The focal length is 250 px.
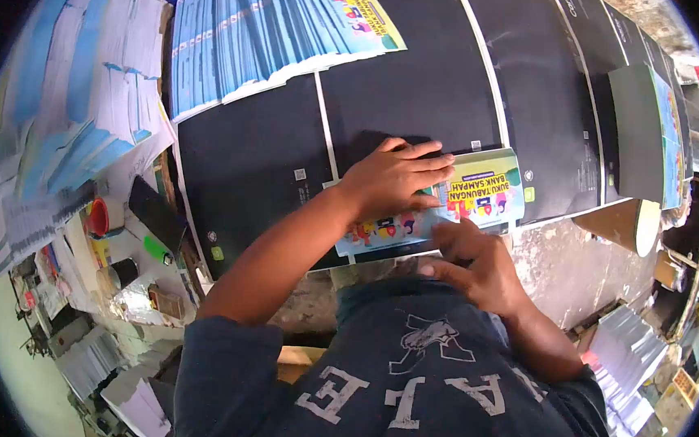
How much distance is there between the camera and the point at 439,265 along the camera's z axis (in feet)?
0.831

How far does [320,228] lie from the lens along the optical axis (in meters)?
0.290

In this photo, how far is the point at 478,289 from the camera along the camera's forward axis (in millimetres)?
228

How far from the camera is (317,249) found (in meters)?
0.292

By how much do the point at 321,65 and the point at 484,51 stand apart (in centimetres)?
27.2

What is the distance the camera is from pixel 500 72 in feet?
1.014

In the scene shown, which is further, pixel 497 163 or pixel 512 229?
pixel 512 229

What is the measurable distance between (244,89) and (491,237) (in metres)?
0.395

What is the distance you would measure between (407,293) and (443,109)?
314 mm

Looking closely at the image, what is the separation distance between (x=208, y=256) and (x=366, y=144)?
1.129ft

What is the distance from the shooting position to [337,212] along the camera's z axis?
0.987ft

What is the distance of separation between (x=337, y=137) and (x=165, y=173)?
30.6 cm

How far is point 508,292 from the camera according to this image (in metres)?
0.219

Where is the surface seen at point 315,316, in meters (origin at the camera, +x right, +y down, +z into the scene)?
(-0.192, 0.543, 1.316)

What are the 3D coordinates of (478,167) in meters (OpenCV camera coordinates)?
(0.193, -0.078, 0.336)

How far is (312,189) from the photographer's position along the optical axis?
0.378 metres

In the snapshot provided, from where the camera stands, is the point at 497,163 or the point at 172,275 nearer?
the point at 497,163

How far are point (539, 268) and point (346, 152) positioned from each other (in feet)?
4.850

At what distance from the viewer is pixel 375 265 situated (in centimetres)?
44.0

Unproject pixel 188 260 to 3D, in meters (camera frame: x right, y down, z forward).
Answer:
(-0.293, 0.075, 0.383)
